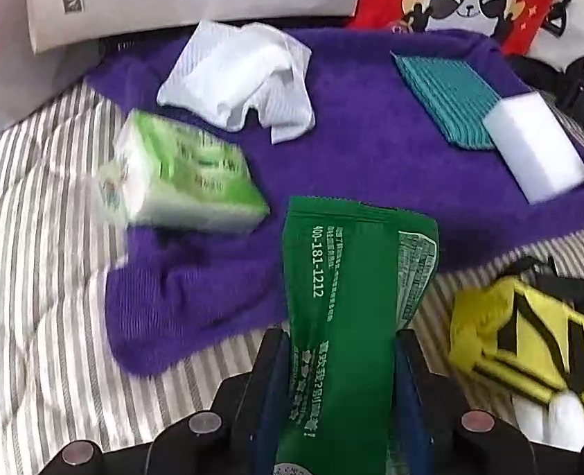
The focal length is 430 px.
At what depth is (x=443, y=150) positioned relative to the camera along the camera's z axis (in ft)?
0.99

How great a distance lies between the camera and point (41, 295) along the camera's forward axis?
0.20 metres

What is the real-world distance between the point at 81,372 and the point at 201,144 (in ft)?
0.43

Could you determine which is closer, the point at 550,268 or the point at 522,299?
the point at 522,299

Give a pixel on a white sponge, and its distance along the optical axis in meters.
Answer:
[537, 148], 0.259 meters

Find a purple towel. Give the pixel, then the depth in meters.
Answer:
[359,181], 0.270 meters

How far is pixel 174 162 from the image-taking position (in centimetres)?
18.4

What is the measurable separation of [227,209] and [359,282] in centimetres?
9.4

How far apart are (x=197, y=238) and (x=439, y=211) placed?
152 mm

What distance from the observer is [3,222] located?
223 mm

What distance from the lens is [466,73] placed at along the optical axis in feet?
1.15

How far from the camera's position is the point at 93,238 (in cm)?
22.6

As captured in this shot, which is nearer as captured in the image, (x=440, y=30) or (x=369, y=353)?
(x=369, y=353)

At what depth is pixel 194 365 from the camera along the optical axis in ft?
0.63

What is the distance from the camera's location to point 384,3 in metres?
0.33

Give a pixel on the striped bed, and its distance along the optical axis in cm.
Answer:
[20,307], 19.5 cm

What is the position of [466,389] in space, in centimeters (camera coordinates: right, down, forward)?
(8.9, 8.0, 19.7)

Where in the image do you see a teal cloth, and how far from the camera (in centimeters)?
(446, 90), 32.1 centimeters

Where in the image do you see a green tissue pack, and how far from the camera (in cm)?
(179, 181), 18.5 cm

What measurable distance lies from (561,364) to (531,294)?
51mm

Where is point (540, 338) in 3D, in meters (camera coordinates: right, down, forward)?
(0.129, 0.054, 0.191)

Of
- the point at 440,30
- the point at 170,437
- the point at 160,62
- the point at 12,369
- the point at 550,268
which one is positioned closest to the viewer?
the point at 170,437

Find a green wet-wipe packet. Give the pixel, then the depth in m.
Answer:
(346,376), 0.113 m
